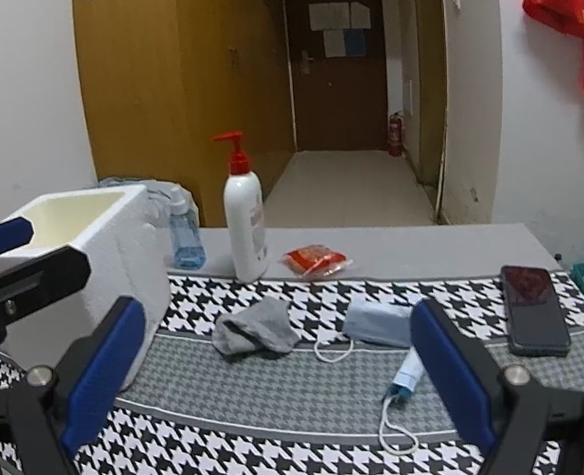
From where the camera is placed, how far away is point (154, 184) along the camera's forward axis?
60.63 inches

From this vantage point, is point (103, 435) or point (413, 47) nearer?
point (103, 435)

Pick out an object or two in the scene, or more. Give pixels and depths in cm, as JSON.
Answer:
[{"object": "empty white foam box", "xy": [87, 233], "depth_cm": 27.7}, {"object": "crumpled grey sock", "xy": [254, 326], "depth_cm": 35.9}, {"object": "red snack packet", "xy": [313, 259], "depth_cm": 48.6}, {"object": "black phone", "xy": [533, 310], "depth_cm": 35.1}, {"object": "small blue bottle", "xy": [184, 240], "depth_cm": 51.4}]

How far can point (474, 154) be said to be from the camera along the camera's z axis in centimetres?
146.8

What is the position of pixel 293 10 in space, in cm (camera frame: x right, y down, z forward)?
(3.3, -237.6, 326.8)

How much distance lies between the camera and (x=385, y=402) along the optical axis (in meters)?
0.287

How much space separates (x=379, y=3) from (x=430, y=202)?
221.6 cm

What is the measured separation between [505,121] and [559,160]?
0.309 metres

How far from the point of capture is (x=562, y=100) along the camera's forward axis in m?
1.022

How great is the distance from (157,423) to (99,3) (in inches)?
67.62

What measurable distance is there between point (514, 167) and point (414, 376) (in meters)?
1.241

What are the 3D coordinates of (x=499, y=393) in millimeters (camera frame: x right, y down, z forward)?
(49, 38, 69)

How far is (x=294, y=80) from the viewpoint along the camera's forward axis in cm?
363.4

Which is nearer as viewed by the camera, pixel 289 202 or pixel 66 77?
pixel 66 77

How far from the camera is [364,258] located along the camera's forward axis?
519mm

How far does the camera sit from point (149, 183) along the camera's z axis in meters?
1.550

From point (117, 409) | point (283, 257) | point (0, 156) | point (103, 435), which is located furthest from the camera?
point (0, 156)

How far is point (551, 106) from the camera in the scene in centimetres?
104.4
